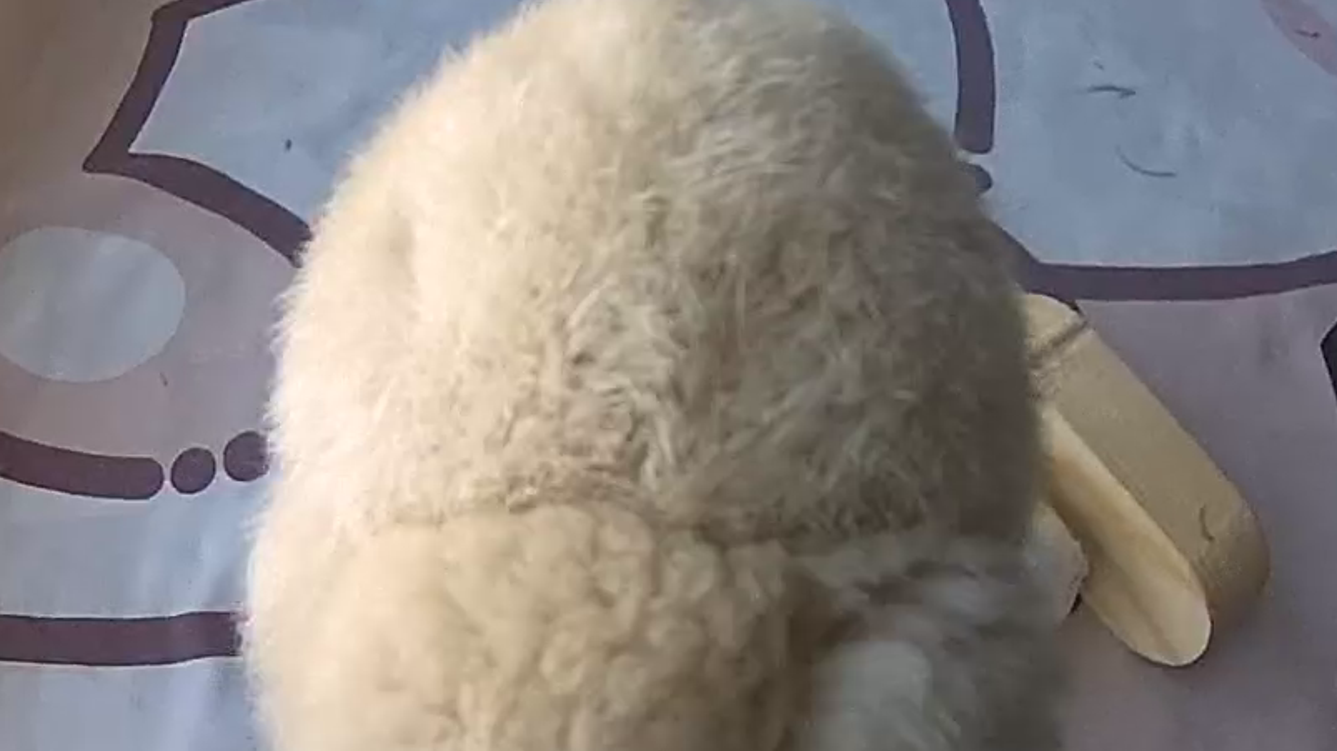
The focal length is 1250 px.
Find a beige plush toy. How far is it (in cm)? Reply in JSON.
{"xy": [651, 630], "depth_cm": 8.8}
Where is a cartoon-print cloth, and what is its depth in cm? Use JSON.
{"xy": [1216, 29], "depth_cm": 39.0}
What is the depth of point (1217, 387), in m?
0.319
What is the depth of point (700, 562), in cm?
9.1
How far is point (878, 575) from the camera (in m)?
0.096
